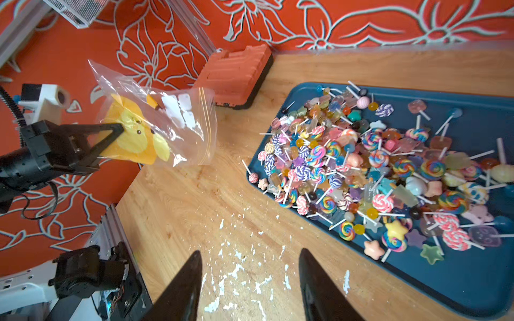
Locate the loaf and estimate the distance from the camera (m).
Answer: not in the image
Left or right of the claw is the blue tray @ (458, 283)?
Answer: right
